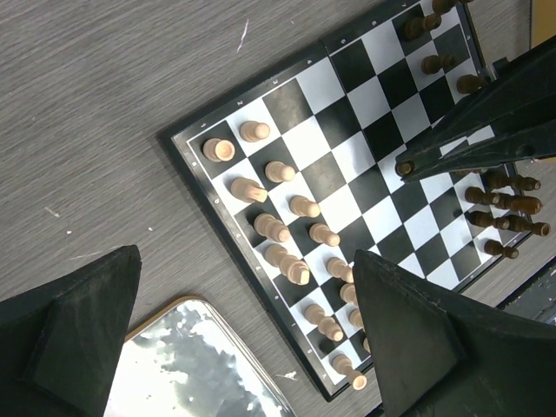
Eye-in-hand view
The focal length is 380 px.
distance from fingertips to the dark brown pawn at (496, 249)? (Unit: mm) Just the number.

328

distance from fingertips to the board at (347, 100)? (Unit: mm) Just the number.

199

